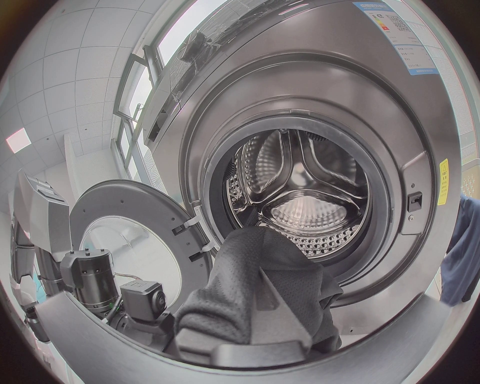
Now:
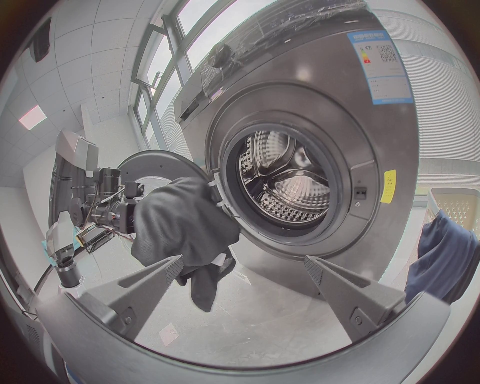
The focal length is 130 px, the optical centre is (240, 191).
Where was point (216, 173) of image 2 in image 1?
[197, 207]
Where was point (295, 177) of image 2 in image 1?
[295, 199]
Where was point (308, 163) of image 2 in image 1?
[309, 179]
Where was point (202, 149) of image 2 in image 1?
[175, 175]
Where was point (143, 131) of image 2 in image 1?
[126, 166]
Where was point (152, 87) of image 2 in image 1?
[134, 120]
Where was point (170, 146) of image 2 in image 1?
[152, 180]
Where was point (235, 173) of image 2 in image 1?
[222, 204]
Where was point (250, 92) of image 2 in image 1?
[235, 80]
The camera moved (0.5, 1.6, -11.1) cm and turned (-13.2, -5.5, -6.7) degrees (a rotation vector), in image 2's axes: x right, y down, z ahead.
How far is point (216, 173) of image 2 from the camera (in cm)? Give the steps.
Same point in image 1: (197, 207)
Lens distortion: small
Without the rotation = (197, 207) rotated by (13.2, 5.5, 6.7) degrees = (211, 173)
Shift in x = 211 − 216 = -5 px, too small to triangulate
Depth by eye ≈ 41.6 cm
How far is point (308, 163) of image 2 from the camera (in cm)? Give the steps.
Same point in image 1: (309, 179)
Lens distortion: too large to triangulate
Depth by eye ≈ 47.0 cm
